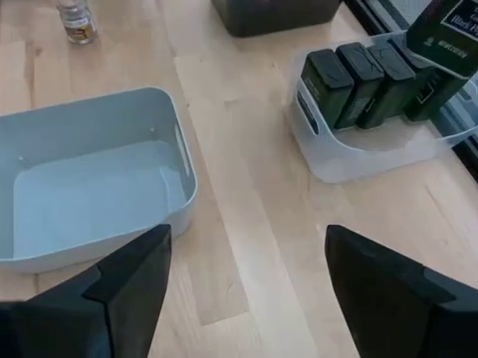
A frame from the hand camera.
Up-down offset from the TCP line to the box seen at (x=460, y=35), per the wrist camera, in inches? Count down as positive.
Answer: -3.0
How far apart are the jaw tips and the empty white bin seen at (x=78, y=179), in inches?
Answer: 11.7
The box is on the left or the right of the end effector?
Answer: right
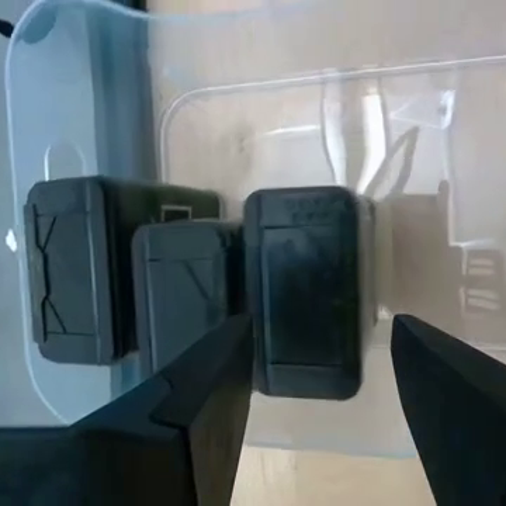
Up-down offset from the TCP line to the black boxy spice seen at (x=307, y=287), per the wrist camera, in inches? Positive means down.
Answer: -0.3
